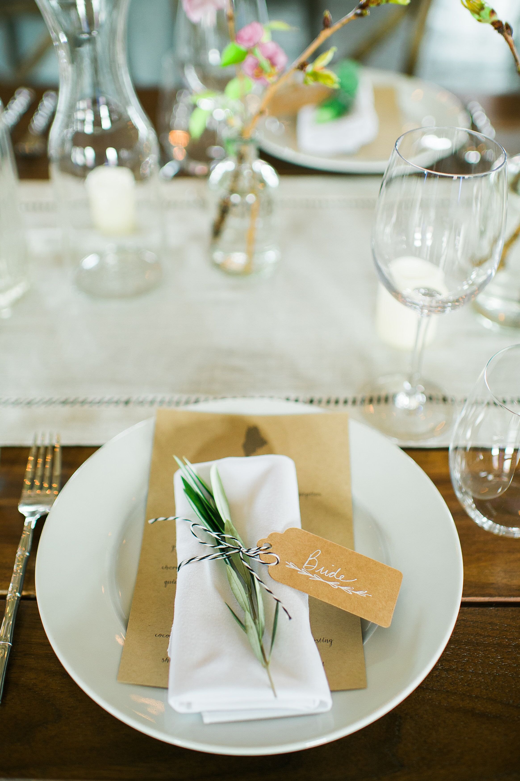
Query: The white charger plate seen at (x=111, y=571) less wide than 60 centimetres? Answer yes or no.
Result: Yes
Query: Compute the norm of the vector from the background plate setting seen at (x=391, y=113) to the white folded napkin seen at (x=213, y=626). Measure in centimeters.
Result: ~76.4 centimetres
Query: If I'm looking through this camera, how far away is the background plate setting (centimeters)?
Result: ~110.0 centimetres
